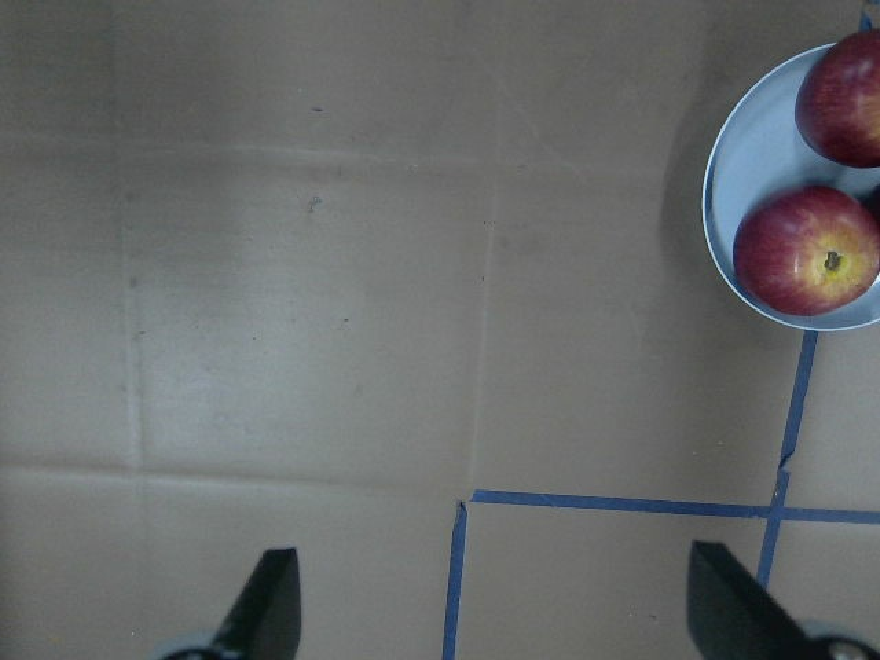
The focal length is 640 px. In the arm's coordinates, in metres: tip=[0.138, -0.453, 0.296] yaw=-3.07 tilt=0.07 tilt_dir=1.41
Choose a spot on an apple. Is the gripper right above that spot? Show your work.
Apple: at (807, 244)
Spot straight below the gripper: (467, 346)
Error right in the image: about 0.195 m
Error up in the image: about 0.072 m
Image right, in the arm's axes = (cos(yaw), sin(yaw)) = (cos(-3.07), sin(-3.07)) = (-0.997, -0.072)
Image up, in the arm's axes = (-sin(yaw), cos(yaw)) = (0.072, -0.997)
Move = error right * image right + error up * image up = 0.195 * (-0.997, -0.072) + 0.072 * (0.072, -0.997) = (-0.189, -0.086) m
Goal = tip + move = (0.138, -0.453) + (-0.189, -0.086) = (-0.051, -0.539) m
Length of the move = sqrt((-0.189)^2 + (-0.086)^2) = 0.208 m
Lined up (within 0.02 m)? 0.208 >= 0.02, so no
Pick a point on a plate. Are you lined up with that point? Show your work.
Plate: at (762, 157)
Spot straight below the gripper: (467, 346)
Error right in the image: about 0.196 m
Error up in the image: about 0.127 m
Image right, in the arm's axes = (cos(yaw), sin(yaw)) = (cos(-3.07), sin(-3.07)) = (-0.997, -0.072)
Image up, in the arm's axes = (-sin(yaw), cos(yaw)) = (0.072, -0.997)
Move = error right * image right + error up * image up = 0.196 * (-0.997, -0.072) + 0.127 * (0.072, -0.997) = (-0.186, -0.141) m
Goal = tip + move = (0.138, -0.453) + (-0.186, -0.141) = (-0.048, -0.594) m
Length of the move = sqrt((-0.186)^2 + (-0.141)^2) = 0.233 m
Lined up (within 0.02 m)? 0.233 >= 0.02, so no
